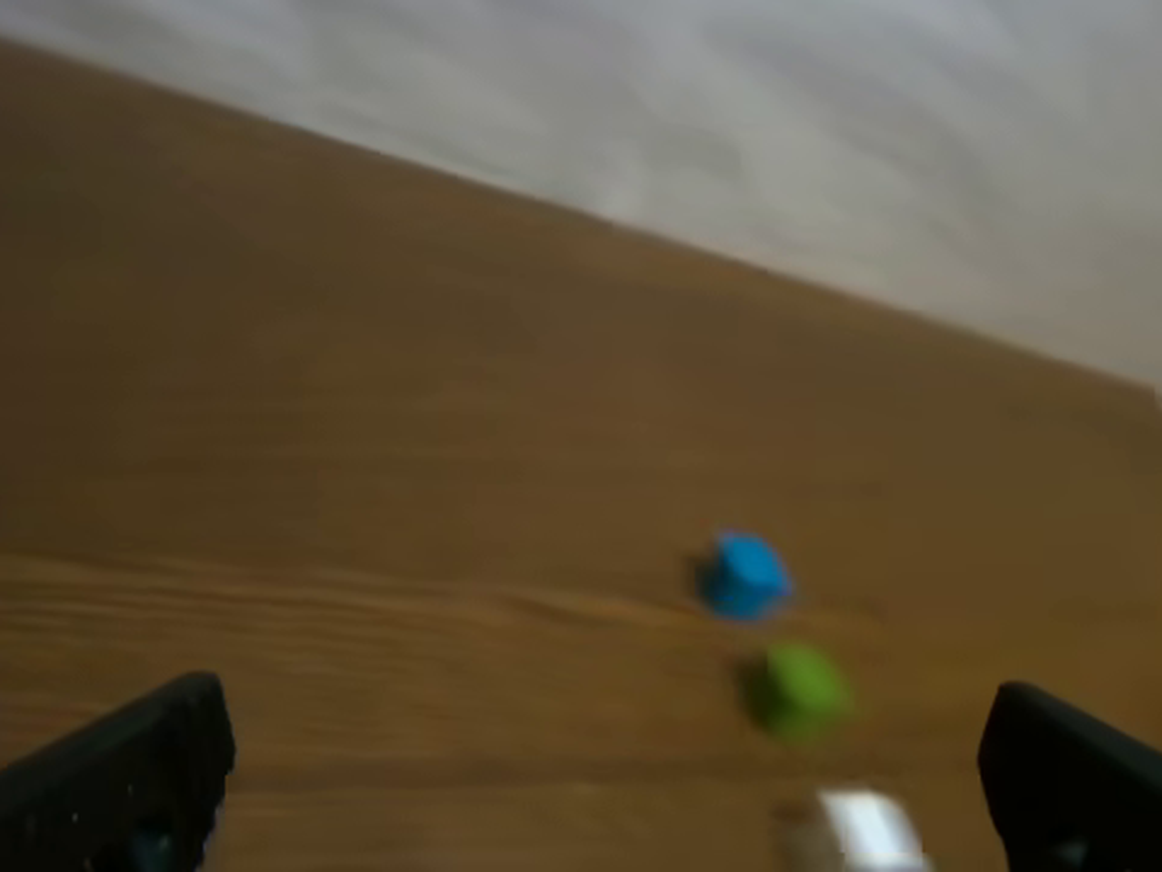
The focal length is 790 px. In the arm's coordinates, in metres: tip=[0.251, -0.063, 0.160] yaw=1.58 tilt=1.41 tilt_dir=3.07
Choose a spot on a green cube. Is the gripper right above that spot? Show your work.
Green cube: at (800, 691)
Going straight down, the gripper lands: below the image
Error right in the image ~ 0.140 m
Error up in the image ~ 0.138 m
Image right, in the arm's axes = (cos(yaw), sin(yaw)) = (cos(1.58), sin(1.58)) = (-0.009, 1.000)
Image up, in the arm's axes = (-sin(yaw), cos(yaw)) = (-1.000, -0.009)
Move = error right * image right + error up * image up = 0.140 * (-0.009, 1.000) + 0.138 * (-1.000, -0.009) = (-0.139, 0.139) m
New position = tip + move = (0.251, -0.063) + (-0.139, 0.139) = (0.112, 0.076) m
Distance to move = sqrt((-0.139)**2 + 0.139**2) = 0.197 m
Lined up (within 0.02 m)? 0.197 >= 0.02, so no
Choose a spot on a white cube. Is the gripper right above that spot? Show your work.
White cube: at (875, 832)
Going straight down, the gripper lands: below the image
Error right in the image ~ 0.166 m
Error up in the image ~ 0.089 m
Image right, in the arm's axes = (cos(yaw), sin(yaw)) = (cos(1.58), sin(1.58)) = (-0.009, 1.000)
Image up, in the arm's axes = (-sin(yaw), cos(yaw)) = (-1.000, -0.009)
Move = error right * image right + error up * image up = 0.166 * (-0.009, 1.000) + 0.089 * (-1.000, -0.009) = (-0.090, 0.165) m
New position = tip + move = (0.251, -0.063) + (-0.090, 0.165) = (0.161, 0.102) m
Distance to move = sqrt((-0.090)**2 + 0.165**2) = 0.188 m
Lined up (within 0.02 m)? 0.188 >= 0.02, so no
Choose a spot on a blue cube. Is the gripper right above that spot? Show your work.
Blue cube: at (741, 575)
Going straight down, the gripper lands: below the image
Error right in the image ~ 0.121 m
Error up in the image ~ 0.193 m
Image right, in the arm's axes = (cos(yaw), sin(yaw)) = (cos(1.58), sin(1.58)) = (-0.009, 1.000)
Image up, in the arm's axes = (-sin(yaw), cos(yaw)) = (-1.000, -0.009)
Move = error right * image right + error up * image up = 0.121 * (-0.009, 1.000) + 0.193 * (-1.000, -0.009) = (-0.194, 0.119) m
New position = tip + move = (0.251, -0.063) + (-0.194, 0.119) = (0.057, 0.056) m
Distance to move = sqrt((-0.194)**2 + 0.119**2) = 0.228 m
Lined up (within 0.02 m)? 0.228 >= 0.02, so no
